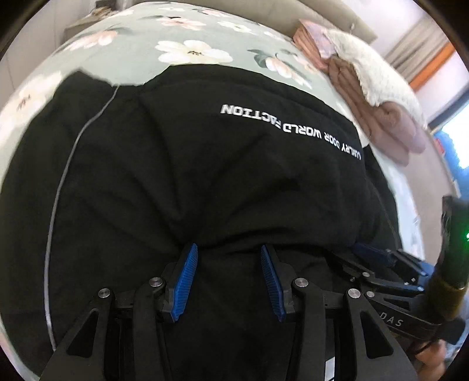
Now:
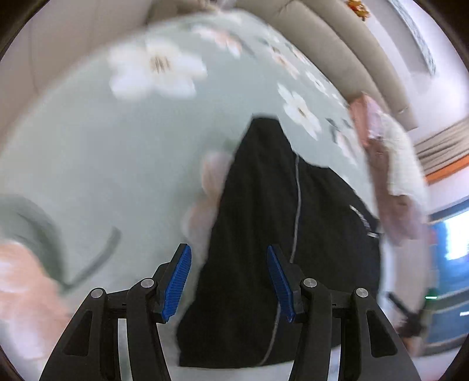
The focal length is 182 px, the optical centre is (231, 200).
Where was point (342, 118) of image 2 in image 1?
[279, 48]
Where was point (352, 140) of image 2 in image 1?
[298, 64]
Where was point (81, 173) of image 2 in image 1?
out of view
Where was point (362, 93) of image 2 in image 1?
[300, 21]
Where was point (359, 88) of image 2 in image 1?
[294, 18]
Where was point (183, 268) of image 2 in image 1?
on the gripper
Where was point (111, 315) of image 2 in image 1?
on the gripper
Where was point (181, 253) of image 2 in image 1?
on the gripper
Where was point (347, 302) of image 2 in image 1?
on the gripper
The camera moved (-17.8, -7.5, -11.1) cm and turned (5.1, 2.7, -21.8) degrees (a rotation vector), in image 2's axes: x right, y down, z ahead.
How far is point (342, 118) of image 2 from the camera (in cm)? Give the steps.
Same point in image 1: (279, 48)
Lens distortion: too large to triangulate
Estimated depth ≈ 80.1 cm
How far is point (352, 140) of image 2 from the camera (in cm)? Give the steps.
Same point in image 1: (298, 64)
Lens distortion: too large to triangulate
Estimated depth ≈ 77.2 cm
